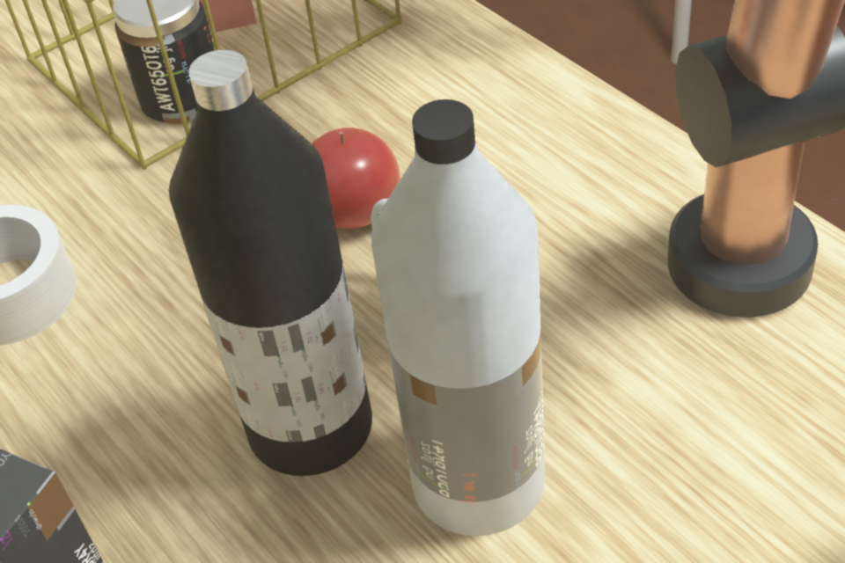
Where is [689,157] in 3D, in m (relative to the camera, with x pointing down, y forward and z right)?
(-0.100, 1.035, 0.215)

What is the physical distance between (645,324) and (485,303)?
297 millimetres

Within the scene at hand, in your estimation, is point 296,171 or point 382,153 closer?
point 296,171

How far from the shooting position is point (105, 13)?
1241mm

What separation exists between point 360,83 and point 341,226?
197 millimetres

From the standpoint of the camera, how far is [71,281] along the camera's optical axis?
0.988 metres

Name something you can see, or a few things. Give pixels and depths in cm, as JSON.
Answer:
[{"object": "jar", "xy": [148, 56], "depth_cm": 105.9}]

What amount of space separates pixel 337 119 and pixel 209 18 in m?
0.140

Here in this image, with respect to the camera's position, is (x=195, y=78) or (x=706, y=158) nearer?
(x=195, y=78)

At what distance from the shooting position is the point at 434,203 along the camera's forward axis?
63.2cm

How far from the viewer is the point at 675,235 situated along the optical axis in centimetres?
93.1

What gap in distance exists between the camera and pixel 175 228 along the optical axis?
40.63 inches

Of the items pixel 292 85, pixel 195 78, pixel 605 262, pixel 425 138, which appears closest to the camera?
pixel 425 138

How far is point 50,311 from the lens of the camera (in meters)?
0.966

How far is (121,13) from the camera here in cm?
105.2

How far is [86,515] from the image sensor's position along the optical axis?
2.804ft

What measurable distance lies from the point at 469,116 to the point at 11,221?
0.505m

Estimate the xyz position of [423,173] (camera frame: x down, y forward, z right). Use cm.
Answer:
(-5.3, 63.0, 0.1)
